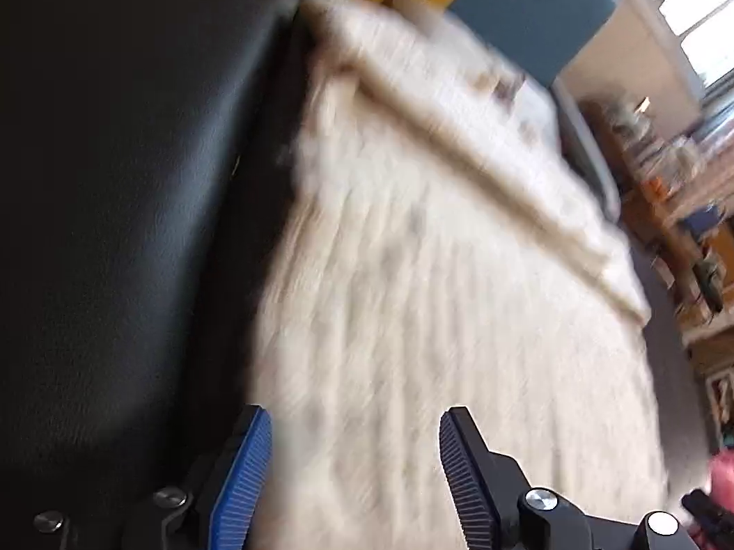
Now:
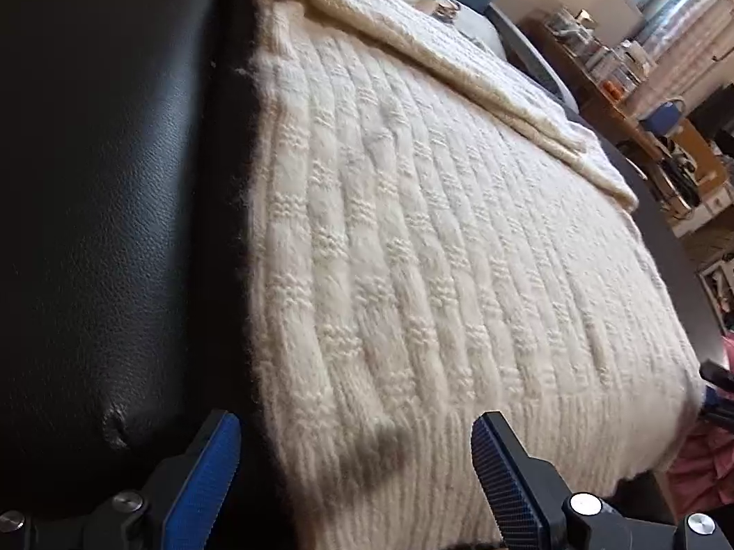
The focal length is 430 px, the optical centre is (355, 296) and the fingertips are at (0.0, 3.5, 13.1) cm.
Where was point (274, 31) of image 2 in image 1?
[321, 111]
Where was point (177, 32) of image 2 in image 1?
[219, 83]
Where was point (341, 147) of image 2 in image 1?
[359, 260]
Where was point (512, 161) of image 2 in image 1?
[529, 277]
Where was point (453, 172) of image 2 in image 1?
[464, 290]
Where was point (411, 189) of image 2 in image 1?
[417, 307]
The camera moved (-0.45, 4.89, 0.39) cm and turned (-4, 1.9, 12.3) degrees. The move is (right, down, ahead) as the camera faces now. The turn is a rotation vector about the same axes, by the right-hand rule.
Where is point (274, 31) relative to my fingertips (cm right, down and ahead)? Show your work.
In image 1: (321, 111)
Lens distortion: too large to triangulate
Depth by eye ≈ 22.9 cm
Right of the camera ≈ -5.1 cm
Down from the camera ≈ -16.7 cm
From the fingertips = (right, down, depth) − fingertips = (-5.1, -16.7, 22.9) − (0.0, 3.5, 13.1) = (-5.1, -20.2, 9.8) cm
Between the fingers? no
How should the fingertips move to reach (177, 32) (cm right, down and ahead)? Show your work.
In image 1: (219, 83)
Lens distortion: too large to triangulate
Depth by eye ≈ 20.8 cm
Right of the camera ≈ -10.8 cm
Down from the camera ≈ -16.1 cm
From the fingertips = (right, down, depth) − fingertips = (-10.8, -16.1, 20.8) − (0.0, 3.5, 13.1) = (-10.8, -19.6, 7.7) cm
Between the fingers? no
